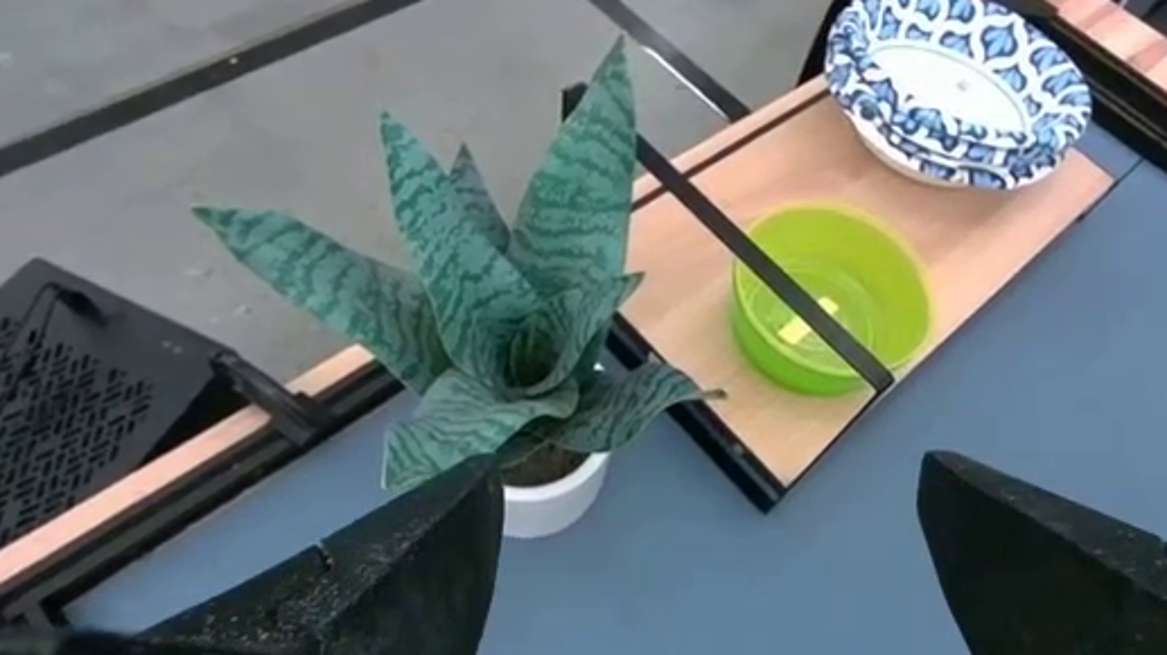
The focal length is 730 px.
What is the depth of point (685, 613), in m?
0.42
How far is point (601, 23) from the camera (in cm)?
208.5
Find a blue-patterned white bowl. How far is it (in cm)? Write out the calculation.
Position in the image: (958, 77)
Opposite edges: (827, 51), (1085, 128)
Size in the image = sqrt((1085 - 827)^2 + (128 - 51)^2) = 269 px
Actual size ≈ 21.7 cm
Depth = focal length * actual size / size in the image = 730 * 21.7 / 269 = 58.9 cm
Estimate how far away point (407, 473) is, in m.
0.20
